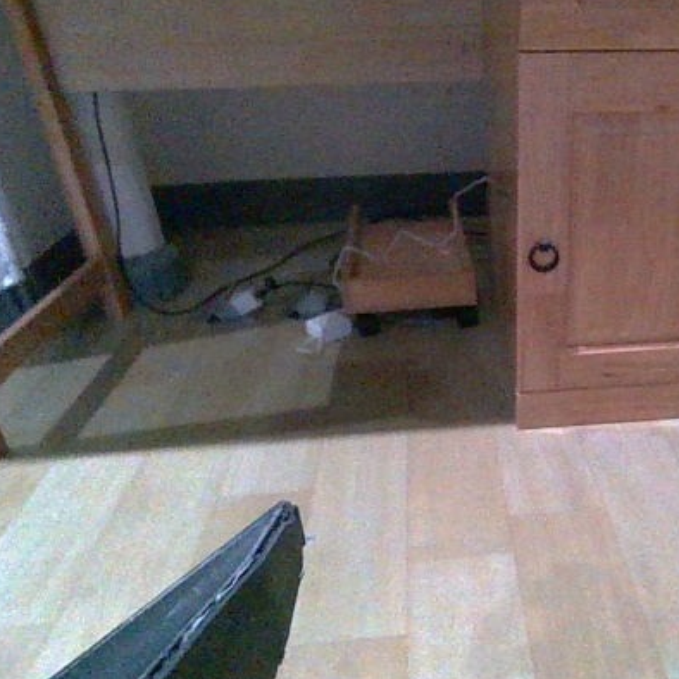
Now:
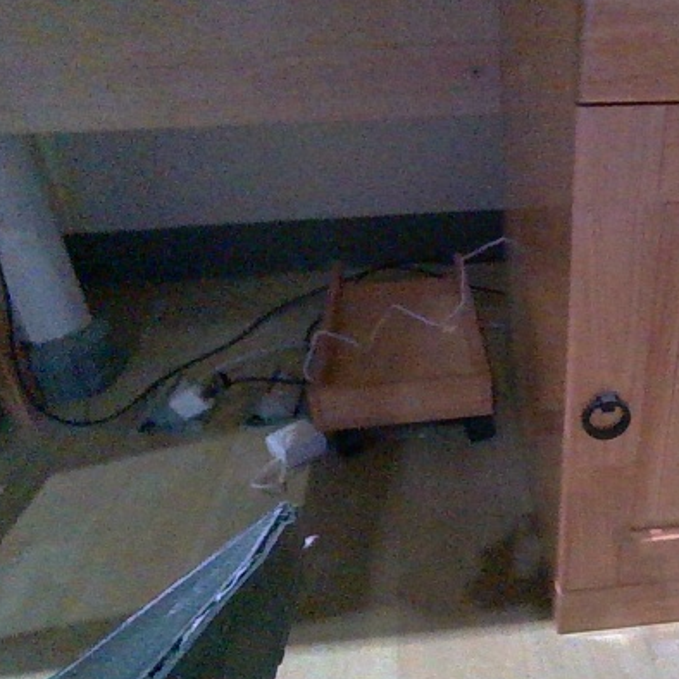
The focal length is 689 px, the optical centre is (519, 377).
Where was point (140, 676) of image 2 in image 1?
on the gripper
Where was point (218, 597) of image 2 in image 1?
on the gripper
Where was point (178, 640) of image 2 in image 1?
on the gripper
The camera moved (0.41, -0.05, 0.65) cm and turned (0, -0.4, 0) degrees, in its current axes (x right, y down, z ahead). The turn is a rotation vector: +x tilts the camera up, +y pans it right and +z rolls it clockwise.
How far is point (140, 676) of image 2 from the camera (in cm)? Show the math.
Same point in image 1: it moves with the camera, so can't triangulate
Depth by eye ≈ 6.6 cm
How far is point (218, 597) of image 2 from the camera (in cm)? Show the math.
Same point in image 1: it moves with the camera, so can't triangulate
Depth by eye ≈ 7.8 cm
